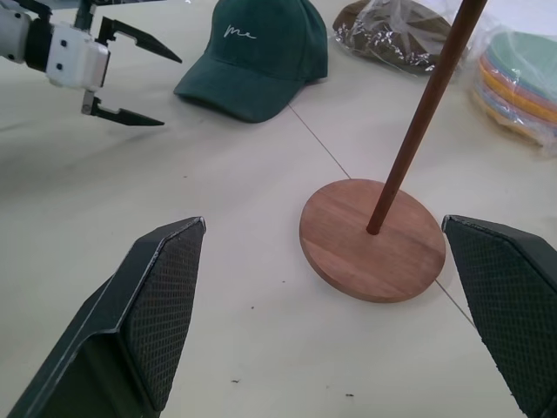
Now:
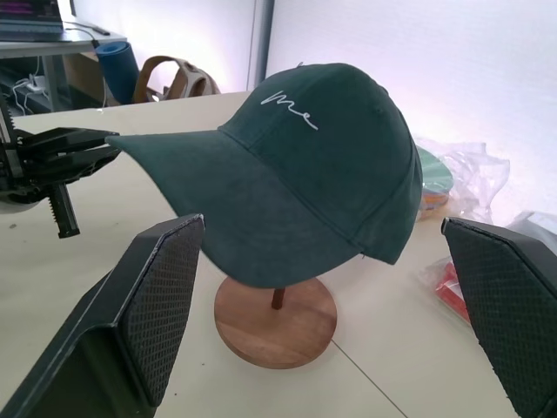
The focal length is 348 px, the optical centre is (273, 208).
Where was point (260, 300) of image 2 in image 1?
[354, 221]
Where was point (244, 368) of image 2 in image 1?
[330, 294]
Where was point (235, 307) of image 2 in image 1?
[324, 226]
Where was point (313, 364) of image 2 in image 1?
[411, 303]
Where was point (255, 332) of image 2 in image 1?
[345, 256]
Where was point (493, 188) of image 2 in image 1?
out of view
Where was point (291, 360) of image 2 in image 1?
[386, 294]
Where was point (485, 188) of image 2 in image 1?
out of view
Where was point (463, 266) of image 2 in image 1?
on the gripper
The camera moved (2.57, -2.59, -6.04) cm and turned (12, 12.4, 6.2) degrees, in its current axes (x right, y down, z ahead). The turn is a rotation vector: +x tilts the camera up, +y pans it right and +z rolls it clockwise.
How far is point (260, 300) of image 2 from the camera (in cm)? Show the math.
In image 1: (354, 221)
Lens distortion: small
With the camera's turn undone = (354, 221) rotated by (-12, -12.4, -6.2) degrees = (283, 290)
Shift in x = 283 - 260 = 23 px
Pixels from centre = 283 - 273 = 10 px
Depth = (focal length * move right - pixels from centre * move ahead) / shift = (348 * 2.57 - 10 * (-6.04)) / 23 = (894.36 - (-60.4)) / 23 = 954.76 / 23 = 41.5 cm
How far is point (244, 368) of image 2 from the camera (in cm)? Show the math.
In image 1: (330, 294)
Lens distortion: small
With the camera's turn undone = (330, 294) rotated by (-12, -12.4, -6.2) degrees = (269, 372)
Shift in x = 269 - 244 = 25 px
Pixels from centre = 269 - 273 = -4 px
Depth = (focal length * move right - pixels from centre * move ahead) / shift = (348 * 2.57 - (-4) * (-6.04)) / 25 = (894.36 - 24.16) / 25 = 870.2 / 25 = 34.8 cm
